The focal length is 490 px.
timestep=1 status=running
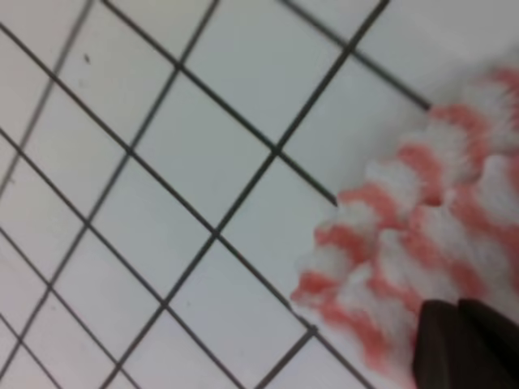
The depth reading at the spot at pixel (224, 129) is 15.5 cm.
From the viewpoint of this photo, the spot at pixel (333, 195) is 14.4 cm away.
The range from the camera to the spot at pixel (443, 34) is 12.2 cm.
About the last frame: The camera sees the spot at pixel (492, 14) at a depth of 11.6 cm.
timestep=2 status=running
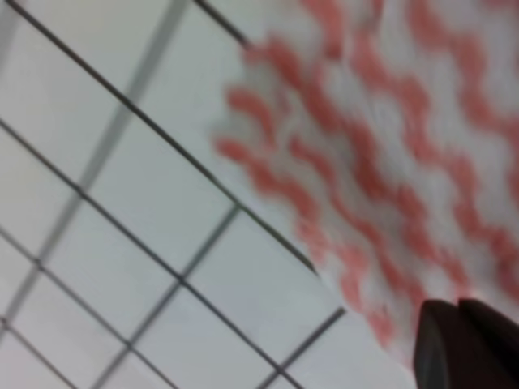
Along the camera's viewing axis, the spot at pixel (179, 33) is 16.4 cm out.
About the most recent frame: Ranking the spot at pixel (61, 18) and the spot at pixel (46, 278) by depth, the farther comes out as the spot at pixel (46, 278).
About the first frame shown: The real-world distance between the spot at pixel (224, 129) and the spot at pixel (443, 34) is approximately 6.7 cm.
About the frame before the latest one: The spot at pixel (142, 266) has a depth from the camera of 18.3 cm.
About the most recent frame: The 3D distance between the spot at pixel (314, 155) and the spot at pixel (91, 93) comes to 8.4 cm.
